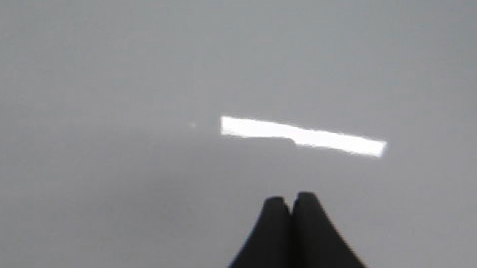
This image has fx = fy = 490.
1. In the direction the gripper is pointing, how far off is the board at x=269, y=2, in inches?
6.1 in
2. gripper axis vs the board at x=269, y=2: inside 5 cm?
Yep
